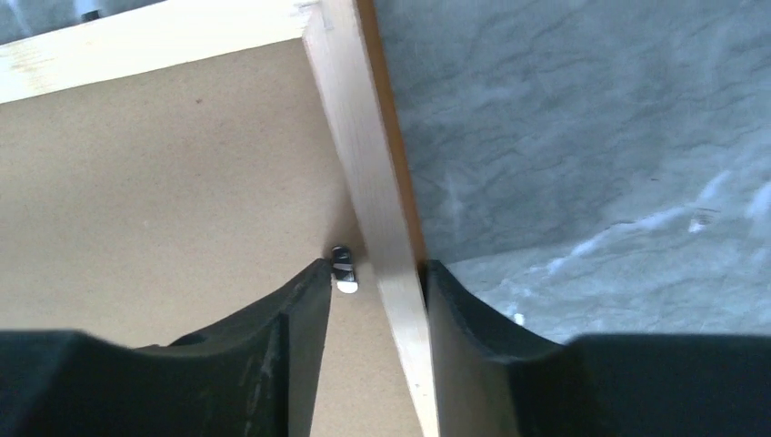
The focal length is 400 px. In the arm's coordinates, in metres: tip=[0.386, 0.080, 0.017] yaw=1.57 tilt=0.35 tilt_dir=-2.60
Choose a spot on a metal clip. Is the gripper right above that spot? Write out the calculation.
Metal clip: at (342, 269)
Going straight down, the gripper lands at: (377, 266)
Gap right in the image ~ -0.014 m
Gap up in the image ~ -0.005 m
Image right, in the arm's axes = (cos(yaw), sin(yaw)) = (cos(1.57), sin(1.57)) = (0.001, 1.000)
Image up, in the arm's axes = (-sin(yaw), cos(yaw)) = (-1.000, 0.001)
Move = gap right * image right + gap up * image up = -0.014 * (0.001, 1.000) + (-0.005) * (-1.000, 0.001) = (0.005, -0.014) m
New position = tip + move = (0.386, 0.080) + (0.005, -0.014) = (0.391, 0.066) m
Length of the move = sqrt(0.005**2 + (-0.014)**2) = 0.015 m
Lined up (within 0.02 m)? 0.015 < 0.02, so yes
